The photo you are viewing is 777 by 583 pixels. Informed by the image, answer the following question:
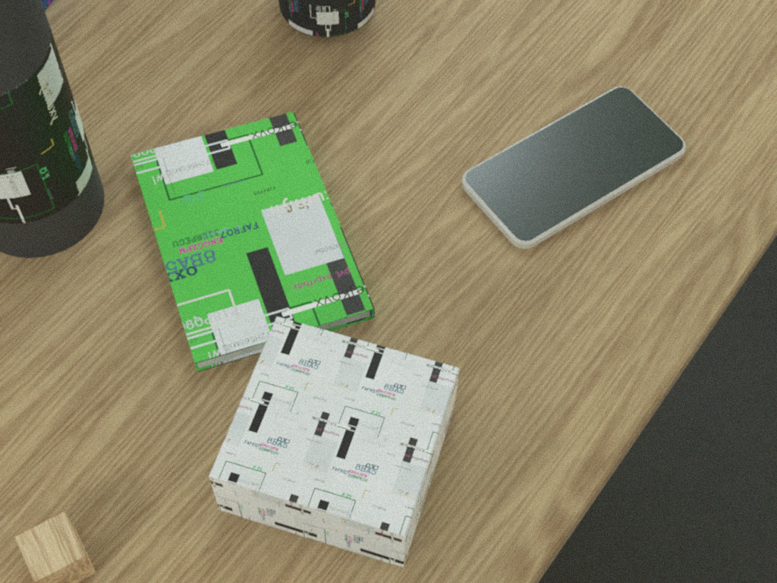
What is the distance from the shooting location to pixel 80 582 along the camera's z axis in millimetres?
658

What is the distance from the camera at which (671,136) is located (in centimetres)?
82.0

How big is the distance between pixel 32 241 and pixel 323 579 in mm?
291

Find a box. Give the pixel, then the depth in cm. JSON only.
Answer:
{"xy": [336, 440], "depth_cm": 64.7}

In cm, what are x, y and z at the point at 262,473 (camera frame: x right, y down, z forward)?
(-6.9, 9.9, 63.7)

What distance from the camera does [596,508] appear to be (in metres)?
1.345

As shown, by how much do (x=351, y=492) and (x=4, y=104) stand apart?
28.8cm

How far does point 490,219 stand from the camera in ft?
2.588

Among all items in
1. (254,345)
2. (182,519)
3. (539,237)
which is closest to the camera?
(182,519)

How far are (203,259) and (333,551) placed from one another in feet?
0.693

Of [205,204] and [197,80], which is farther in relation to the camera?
[197,80]

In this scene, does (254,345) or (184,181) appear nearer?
(254,345)

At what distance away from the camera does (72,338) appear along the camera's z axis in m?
0.740

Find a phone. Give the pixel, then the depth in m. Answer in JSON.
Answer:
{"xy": [572, 166], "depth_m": 0.805}

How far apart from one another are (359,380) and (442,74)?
290 millimetres

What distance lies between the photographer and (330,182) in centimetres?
80.6

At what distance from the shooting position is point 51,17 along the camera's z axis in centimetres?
88.4

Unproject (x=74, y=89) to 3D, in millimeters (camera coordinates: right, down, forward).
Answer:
(-228, -147, 847)

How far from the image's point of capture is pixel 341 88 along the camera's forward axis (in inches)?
33.48
